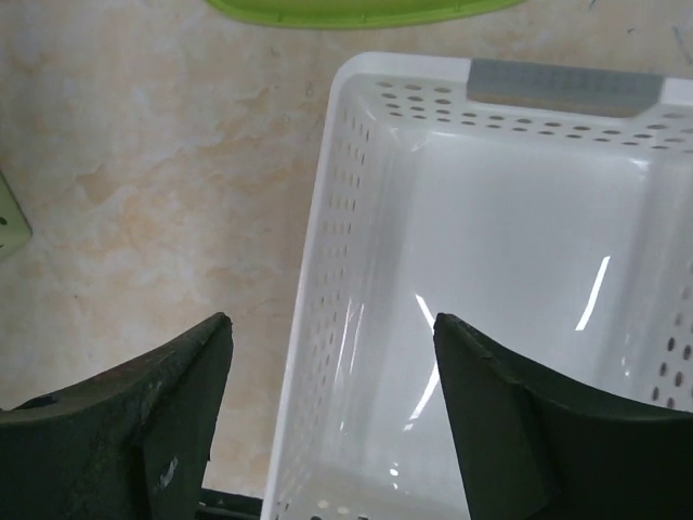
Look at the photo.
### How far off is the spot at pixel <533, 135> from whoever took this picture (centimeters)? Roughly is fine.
Somewhere near 26 centimeters.

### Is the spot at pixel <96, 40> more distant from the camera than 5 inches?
yes

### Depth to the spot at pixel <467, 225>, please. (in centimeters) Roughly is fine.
Looks like 28 centimeters.

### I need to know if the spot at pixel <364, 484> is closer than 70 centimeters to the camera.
yes

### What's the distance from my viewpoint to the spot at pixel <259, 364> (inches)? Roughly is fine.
13 inches.

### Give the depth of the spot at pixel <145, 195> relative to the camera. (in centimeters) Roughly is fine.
33 centimeters or so.

